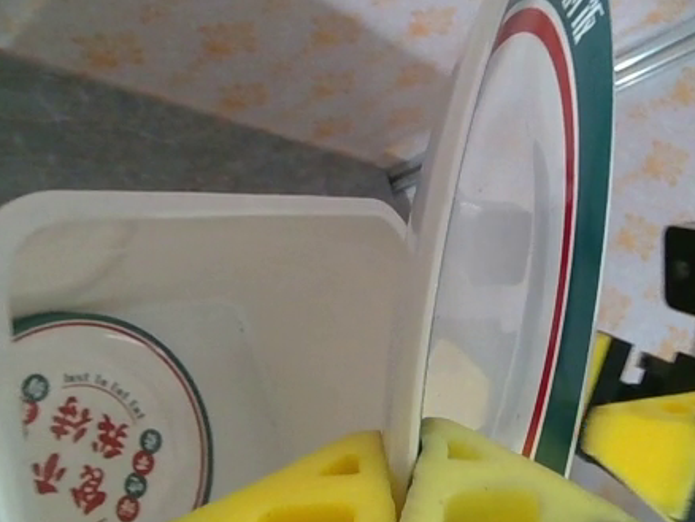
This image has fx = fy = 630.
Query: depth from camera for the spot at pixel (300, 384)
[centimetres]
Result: 56.0
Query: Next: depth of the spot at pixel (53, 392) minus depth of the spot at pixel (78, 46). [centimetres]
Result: -9.4
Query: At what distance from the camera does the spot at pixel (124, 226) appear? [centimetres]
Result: 30.5
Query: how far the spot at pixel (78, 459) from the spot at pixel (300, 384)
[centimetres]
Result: 20.1
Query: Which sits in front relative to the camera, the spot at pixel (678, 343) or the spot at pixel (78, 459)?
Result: spot at pixel (78, 459)
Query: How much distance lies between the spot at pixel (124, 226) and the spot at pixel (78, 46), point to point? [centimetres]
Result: 26.6
